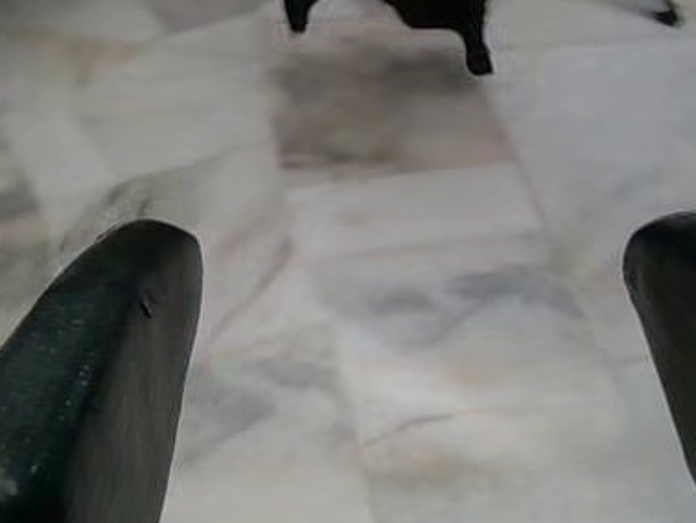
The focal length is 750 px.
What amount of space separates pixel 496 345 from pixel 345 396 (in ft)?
0.572

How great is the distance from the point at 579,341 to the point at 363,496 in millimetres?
280

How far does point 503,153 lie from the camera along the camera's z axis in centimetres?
96.5

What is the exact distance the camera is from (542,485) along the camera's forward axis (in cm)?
74.6

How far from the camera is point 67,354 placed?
67 millimetres

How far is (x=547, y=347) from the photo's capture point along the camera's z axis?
82.0cm

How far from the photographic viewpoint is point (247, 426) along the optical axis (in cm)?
83.7

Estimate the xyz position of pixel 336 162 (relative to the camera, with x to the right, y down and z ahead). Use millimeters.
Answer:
(-14, -132, 1009)

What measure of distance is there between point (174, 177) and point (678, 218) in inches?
39.40

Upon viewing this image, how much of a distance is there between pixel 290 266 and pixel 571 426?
0.375m

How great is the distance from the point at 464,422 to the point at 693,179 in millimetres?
410

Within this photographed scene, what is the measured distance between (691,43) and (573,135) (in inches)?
9.41

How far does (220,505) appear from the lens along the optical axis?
0.797 metres

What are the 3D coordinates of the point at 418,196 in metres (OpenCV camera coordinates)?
(0.092, -0.083, 0.952)

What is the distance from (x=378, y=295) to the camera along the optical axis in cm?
89.0

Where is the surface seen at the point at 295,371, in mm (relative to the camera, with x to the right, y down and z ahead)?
(-57, 123, 861)

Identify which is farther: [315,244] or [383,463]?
[315,244]

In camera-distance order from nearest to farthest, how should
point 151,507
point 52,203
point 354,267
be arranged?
point 151,507, point 354,267, point 52,203

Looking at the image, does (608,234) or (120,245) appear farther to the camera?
(608,234)

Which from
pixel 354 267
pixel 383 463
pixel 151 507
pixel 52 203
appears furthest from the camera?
pixel 52 203

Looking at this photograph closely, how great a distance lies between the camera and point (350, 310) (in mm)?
886

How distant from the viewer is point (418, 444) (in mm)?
792

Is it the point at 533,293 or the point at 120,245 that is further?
the point at 533,293
